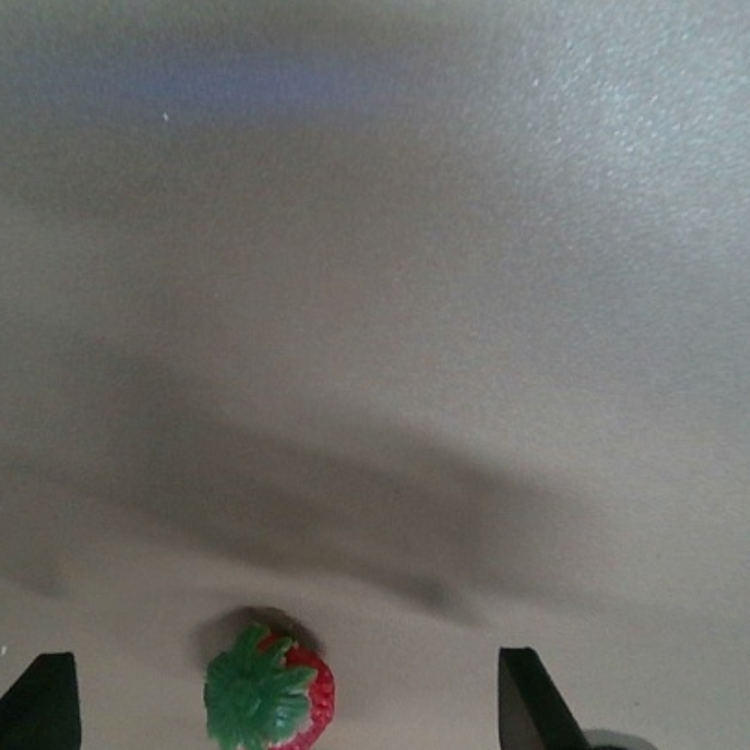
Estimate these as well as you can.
The strawberry at (268, 688) lies at roughly 0.170m from the camera.
A gripper closing on the strawberry at (268, 688) needs an opening of about 0.032m.
